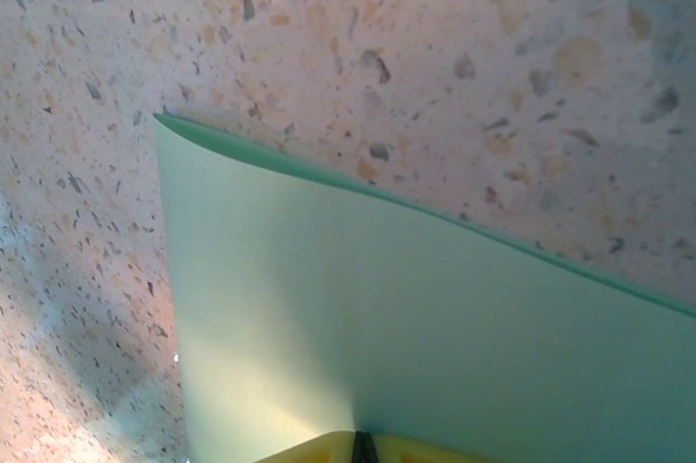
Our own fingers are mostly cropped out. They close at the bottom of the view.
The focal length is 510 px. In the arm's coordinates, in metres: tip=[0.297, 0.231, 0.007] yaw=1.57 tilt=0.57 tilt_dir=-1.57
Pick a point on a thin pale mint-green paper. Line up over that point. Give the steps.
Thin pale mint-green paper: pixel (339, 307)
Where the gripper would land: (368, 452)
Gap right in the image ≈ -0.005 m
Gap up in the image ≈ 0.030 m
Image right, in the arm's axes = (cos(yaw), sin(yaw)) = (cos(1.57), sin(1.57)) = (0.001, 1.000)
Image up, in the arm's axes = (-sin(yaw), cos(yaw)) = (-1.000, 0.001)
Move = gap right × image right + gap up × image up = -0.005 × (0.001, 1.000) + 0.030 × (-1.000, 0.001) = (-0.030, -0.005) m
New position = tip + move = (0.297, 0.231) + (-0.030, -0.005) = (0.267, 0.226) m
Length of the move = √((-0.030)² + (-0.005)²) = 0.030 m
Already lined up (within 0.02 m)? 0.030 ≥ 0.02, so no
